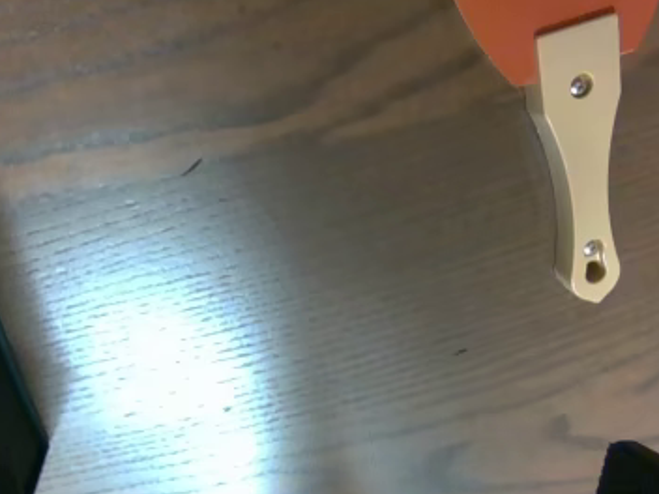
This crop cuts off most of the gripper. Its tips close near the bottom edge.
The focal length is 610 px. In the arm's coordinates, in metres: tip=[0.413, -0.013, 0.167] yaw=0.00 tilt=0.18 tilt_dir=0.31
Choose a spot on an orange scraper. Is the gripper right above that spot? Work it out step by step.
Orange scraper: at (575, 103)
Spot straight below the gripper: (235, 198)
Gap right in the image ~ 0.138 m
Gap up in the image ~ 0.041 m
Image right, in the arm's axes = (cos(yaw), sin(yaw)) = (cos(0.00), sin(0.00)) = (1.000, 0.000)
Image up, in the arm's axes = (-sin(yaw), cos(yaw)) = (0.000, 1.000)
Move = gap right * image right + gap up * image up = 0.138 * (1.000, 0.000) + 0.041 * (0.000, 1.000) = (0.138, 0.041) m
Target = tip + move = (0.413, -0.013) + (0.138, 0.041) = (0.551, 0.028) m
Length of the move = sqrt(0.138**2 + 0.041**2) = 0.144 m
Lined up (within 0.02 m)? 0.144 >= 0.02, so no
